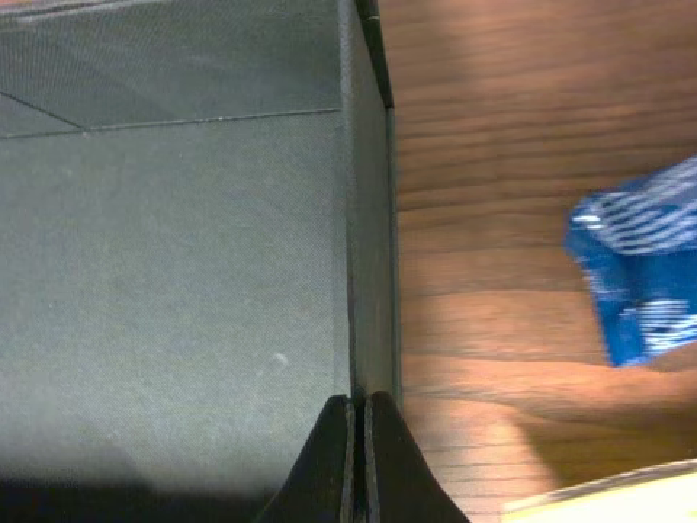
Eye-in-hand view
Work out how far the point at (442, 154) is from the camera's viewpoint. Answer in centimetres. 17.0
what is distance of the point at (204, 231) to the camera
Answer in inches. 6.9
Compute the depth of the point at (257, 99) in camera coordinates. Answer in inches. 6.4
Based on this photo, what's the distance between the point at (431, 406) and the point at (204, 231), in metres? 0.105
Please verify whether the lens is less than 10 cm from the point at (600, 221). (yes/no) No
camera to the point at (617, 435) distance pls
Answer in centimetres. 15.9
